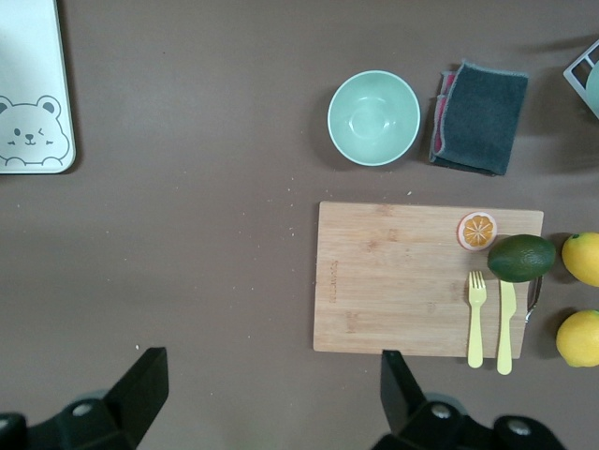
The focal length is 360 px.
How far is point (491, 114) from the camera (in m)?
0.493
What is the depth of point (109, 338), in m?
0.592
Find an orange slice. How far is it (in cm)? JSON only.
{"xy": [477, 230], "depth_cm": 52.3}
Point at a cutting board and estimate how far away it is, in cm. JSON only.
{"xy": [394, 266], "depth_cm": 54.1}
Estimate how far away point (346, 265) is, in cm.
54.3
